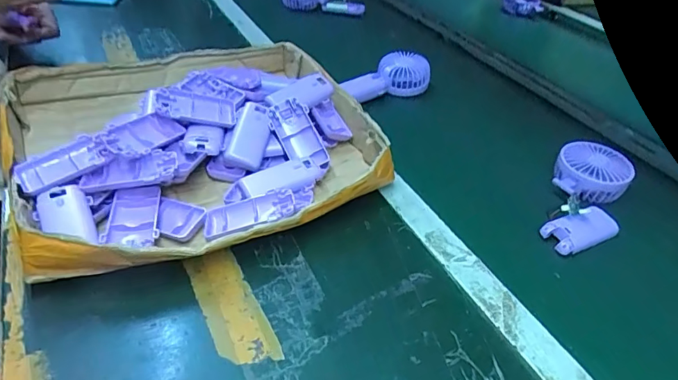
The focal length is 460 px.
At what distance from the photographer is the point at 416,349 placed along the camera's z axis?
41.5cm

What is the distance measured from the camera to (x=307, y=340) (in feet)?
1.345

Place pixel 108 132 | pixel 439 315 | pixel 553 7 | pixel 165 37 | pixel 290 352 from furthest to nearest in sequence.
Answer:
pixel 553 7, pixel 165 37, pixel 108 132, pixel 439 315, pixel 290 352

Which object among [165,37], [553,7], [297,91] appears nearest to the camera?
[297,91]

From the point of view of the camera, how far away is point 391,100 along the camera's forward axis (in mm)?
817

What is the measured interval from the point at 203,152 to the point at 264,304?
0.661ft

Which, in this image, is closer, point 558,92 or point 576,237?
point 576,237

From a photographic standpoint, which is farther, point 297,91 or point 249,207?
point 297,91

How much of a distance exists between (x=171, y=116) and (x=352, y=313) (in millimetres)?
323

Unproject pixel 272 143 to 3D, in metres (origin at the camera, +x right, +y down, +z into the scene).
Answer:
(-0.085, -0.060, 0.594)

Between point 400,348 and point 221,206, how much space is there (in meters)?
0.238

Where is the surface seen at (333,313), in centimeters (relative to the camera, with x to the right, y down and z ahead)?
(-0.5, 11.6, 43.5)

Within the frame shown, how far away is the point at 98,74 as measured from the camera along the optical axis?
0.683 meters

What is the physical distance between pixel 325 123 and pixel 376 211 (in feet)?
0.519

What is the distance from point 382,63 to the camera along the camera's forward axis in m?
0.822

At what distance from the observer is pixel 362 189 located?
1.713 feet

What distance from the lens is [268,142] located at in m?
0.591

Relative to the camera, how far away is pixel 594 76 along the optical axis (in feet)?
4.707

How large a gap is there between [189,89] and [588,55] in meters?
1.270

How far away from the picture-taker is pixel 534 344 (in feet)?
1.384

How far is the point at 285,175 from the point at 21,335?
0.958 feet

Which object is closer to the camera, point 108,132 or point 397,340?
point 397,340

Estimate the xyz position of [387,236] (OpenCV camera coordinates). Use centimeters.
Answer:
(5.4, 5.2, 51.8)
